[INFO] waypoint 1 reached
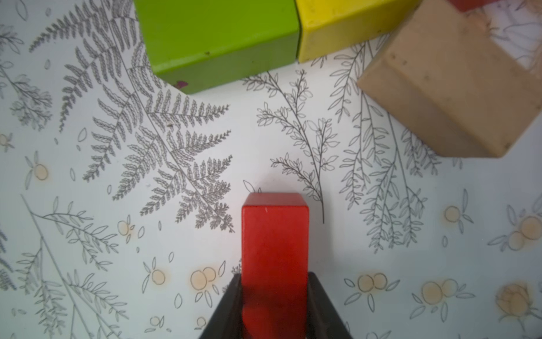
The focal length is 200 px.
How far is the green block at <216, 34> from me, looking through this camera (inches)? 3.1 inches.
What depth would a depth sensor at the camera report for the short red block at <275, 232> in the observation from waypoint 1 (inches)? 3.2 inches.
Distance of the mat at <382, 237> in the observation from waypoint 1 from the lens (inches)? 4.3 inches.
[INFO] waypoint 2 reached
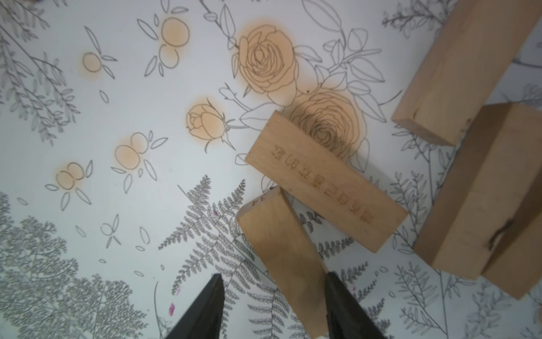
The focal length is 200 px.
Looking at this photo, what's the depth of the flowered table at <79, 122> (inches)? 4.0 inches.
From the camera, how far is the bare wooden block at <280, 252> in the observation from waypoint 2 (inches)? 3.7 inches.
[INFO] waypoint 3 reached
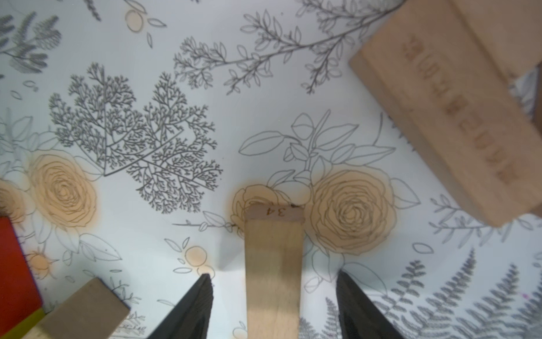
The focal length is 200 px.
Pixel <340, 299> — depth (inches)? 3.6 inches.
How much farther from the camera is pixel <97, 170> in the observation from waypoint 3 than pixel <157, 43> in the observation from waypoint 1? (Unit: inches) 0.9 inches.
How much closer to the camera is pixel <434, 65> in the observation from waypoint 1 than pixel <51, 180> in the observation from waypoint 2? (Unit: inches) 1.2 inches.
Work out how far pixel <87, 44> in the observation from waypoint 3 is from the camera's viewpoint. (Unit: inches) 3.4 inches.
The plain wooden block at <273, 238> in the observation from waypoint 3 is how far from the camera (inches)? 3.2 inches.
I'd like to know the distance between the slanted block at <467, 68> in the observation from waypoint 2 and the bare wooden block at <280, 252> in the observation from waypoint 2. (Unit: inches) 4.2 inches.
